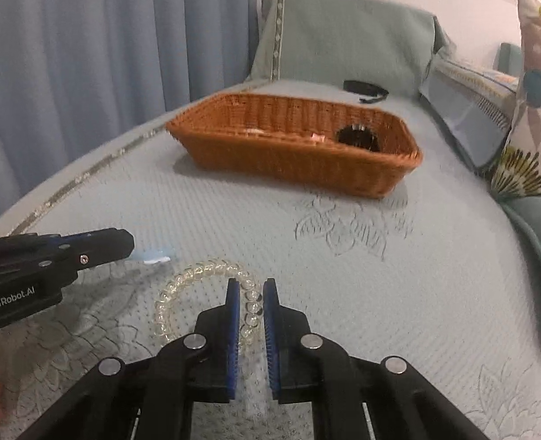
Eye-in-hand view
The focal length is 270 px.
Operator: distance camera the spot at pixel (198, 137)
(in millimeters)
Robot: Estimated at 272 mm.
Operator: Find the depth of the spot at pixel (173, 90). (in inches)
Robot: I'd estimate 29.9 in.
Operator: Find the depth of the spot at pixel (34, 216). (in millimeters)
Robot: 264 mm.
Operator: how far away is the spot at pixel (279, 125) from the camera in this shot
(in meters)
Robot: I'd estimate 0.412 m.
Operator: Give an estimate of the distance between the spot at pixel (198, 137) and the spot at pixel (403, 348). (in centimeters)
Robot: Around 26.6 cm.
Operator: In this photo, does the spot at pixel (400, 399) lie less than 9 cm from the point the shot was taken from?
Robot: Yes.
